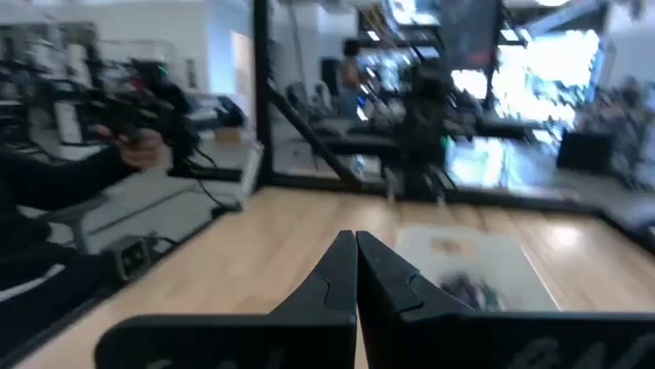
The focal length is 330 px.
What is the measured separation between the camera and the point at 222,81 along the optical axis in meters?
3.754

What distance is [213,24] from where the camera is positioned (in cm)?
356.9

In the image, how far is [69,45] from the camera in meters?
3.080

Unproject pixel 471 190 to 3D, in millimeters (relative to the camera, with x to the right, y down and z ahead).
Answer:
(332, 7, 753)

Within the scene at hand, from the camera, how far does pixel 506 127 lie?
41.70 inches

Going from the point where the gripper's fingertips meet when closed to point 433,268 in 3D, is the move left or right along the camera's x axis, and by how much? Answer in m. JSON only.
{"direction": "right", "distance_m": 0.125}

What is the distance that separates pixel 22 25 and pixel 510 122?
12.895ft

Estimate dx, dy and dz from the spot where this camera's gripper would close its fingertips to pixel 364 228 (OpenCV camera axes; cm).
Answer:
(6.1, 5.6, 49.6)

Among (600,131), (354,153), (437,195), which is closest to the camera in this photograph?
(437,195)

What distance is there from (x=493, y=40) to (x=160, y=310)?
1070 millimetres

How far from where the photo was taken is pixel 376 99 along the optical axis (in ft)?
1.899

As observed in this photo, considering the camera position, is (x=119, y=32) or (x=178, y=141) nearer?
(x=178, y=141)

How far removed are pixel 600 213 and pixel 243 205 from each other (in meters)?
0.734

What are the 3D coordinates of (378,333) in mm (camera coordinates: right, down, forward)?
(12, 34, 76)

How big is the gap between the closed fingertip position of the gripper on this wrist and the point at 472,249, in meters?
0.341

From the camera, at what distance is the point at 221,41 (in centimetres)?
365.1

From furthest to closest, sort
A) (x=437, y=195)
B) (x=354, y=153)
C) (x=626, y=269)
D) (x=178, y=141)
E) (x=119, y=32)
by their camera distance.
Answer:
(x=119, y=32) → (x=354, y=153) → (x=178, y=141) → (x=437, y=195) → (x=626, y=269)

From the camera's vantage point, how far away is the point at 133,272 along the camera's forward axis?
423 mm

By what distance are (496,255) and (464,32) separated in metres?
0.881

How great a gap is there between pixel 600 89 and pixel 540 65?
679 mm

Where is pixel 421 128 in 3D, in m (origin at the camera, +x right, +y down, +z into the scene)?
(0.162, -0.098, 0.561)

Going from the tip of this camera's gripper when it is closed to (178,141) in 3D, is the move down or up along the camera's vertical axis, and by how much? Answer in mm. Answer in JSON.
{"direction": "up", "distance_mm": 131}

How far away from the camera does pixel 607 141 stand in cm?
373.3

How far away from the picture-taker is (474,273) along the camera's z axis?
0.404 m

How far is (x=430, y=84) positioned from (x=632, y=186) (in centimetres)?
437.6

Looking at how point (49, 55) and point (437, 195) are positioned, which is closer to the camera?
point (437, 195)

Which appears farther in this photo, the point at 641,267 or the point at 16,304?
the point at 641,267
